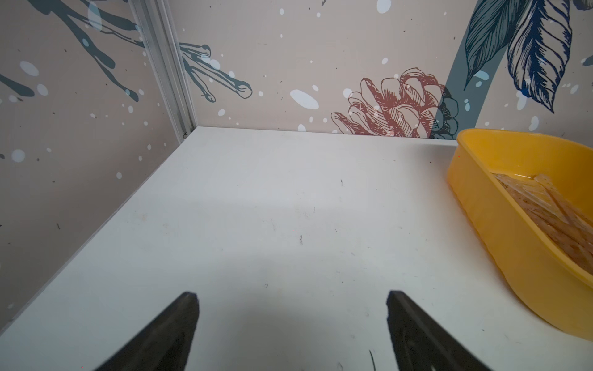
direct distance the box at pixel 513,231–the surface at 444,201:
10.0 cm
spatial distance the surface at 117,43 to the surface at 327,282:
43.2 cm
the box at pixel 513,231 depth value:
19.0 cm
more distant of the surface at 117,43 / the surface at 518,225:
The surface at 117,43
range to the surface at 327,282:
20.6 cm
